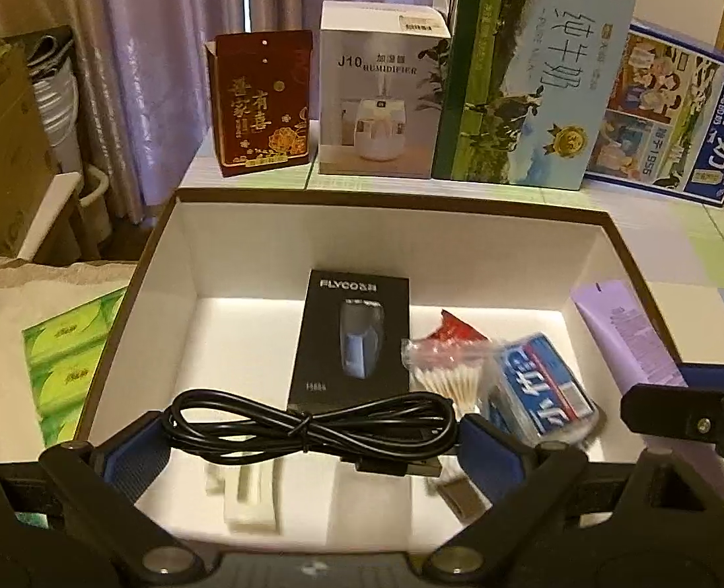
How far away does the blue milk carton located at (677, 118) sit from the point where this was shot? Roughly 528 millimetres.
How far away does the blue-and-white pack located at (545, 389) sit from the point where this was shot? Roughly 318 millimetres.
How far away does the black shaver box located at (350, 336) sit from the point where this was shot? Roughly 343 millimetres.
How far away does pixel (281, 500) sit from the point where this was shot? Roughly 301 millimetres.
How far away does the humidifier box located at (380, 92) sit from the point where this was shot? Roughly 488 millimetres.
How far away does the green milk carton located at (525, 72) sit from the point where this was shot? Roughly 469 millimetres.
